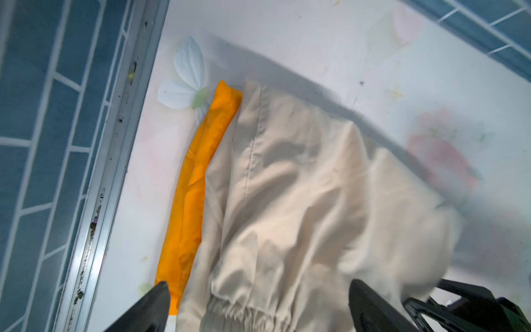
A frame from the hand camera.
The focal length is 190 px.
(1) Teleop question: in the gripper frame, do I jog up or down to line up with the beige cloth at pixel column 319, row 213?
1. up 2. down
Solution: 2
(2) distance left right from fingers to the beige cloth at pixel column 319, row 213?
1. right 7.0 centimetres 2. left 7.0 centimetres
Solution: 1
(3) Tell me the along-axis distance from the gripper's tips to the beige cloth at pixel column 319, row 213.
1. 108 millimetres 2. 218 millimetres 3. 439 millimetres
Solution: 1
